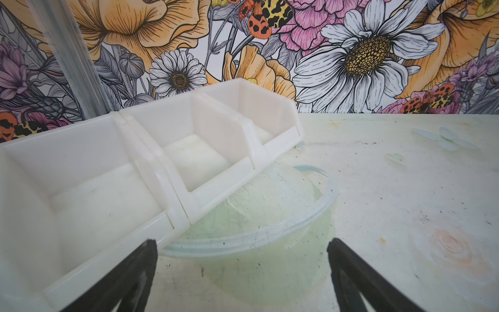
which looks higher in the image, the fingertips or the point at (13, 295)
the fingertips

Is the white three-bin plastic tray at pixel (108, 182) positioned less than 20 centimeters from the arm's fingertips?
no

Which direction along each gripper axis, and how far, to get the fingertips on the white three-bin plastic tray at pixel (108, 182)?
left by 19.5 centimeters, then down by 6.7 centimeters, then forward by 15.1 centimeters

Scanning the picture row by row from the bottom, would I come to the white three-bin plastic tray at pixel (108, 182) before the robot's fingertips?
no

